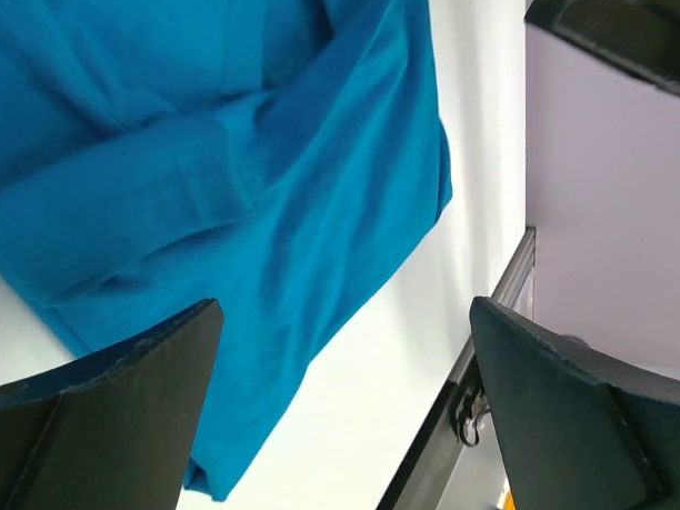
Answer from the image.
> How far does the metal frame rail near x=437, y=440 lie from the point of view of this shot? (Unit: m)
approx. 0.511 m
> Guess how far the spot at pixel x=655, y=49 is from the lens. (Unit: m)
approx. 0.197 m
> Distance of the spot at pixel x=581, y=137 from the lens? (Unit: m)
approx. 0.656 m
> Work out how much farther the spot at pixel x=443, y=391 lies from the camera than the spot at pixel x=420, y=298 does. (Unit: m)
approx. 0.110 m
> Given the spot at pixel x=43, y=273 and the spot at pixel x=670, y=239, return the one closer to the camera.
the spot at pixel x=43, y=273
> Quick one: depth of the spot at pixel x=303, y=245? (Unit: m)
approx. 0.247 m
